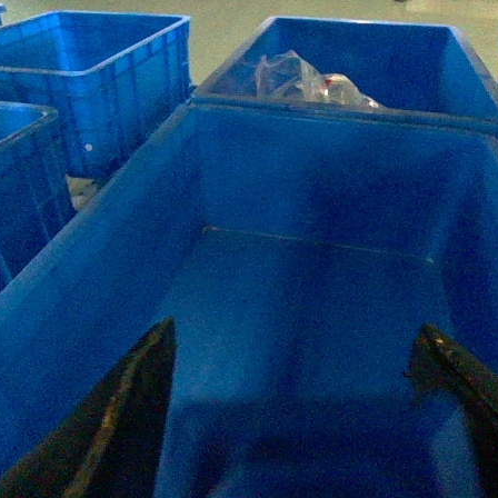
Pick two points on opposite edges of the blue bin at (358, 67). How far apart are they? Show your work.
True size ~ 35.5 cm
Endpoints: (234, 53), (496, 84)
Apparent size = sqrt((496 - 234)**2 + (84 - 53)**2) = 264 px
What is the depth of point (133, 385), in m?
0.077
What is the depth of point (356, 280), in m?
0.489
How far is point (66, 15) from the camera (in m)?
0.931
